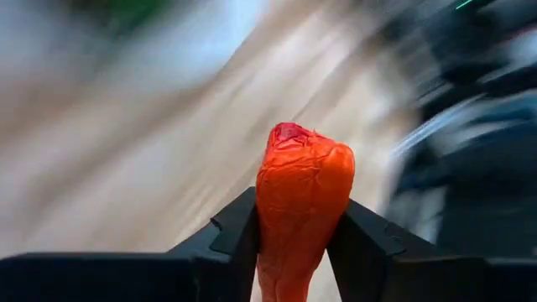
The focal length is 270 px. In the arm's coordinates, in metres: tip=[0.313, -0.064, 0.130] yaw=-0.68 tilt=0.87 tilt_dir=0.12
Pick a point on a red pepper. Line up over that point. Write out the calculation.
Red pepper: at (300, 209)
Spot straight below the gripper: (165, 209)
Offset right in the picture ≈ -0.020 m, ignoring height (the point only appears right of the landing spot because of the viewpoint)
Offset up in the picture ≈ -0.004 m
Picture right, in the arm's axes = (cos(yaw), sin(yaw)) = (cos(-0.68), sin(-0.68)) = (0.778, -0.629)
Picture up, in the arm's axes = (-sin(yaw), cos(yaw)) = (0.629, 0.778)
Move = offset right * picture right + offset up * picture up = -0.020 * (0.778, -0.629) + (-0.004) * (0.629, 0.778) = (-0.018, 0.009) m
Target = tip + move = (0.313, -0.064) + (-0.018, 0.009) = (0.295, -0.055) m
Distance to move = sqrt((-0.018)^2 + 0.009^2) = 0.02012 m
Already lined up (within 0.02 m)? 0.02012 >= 0.02, so no
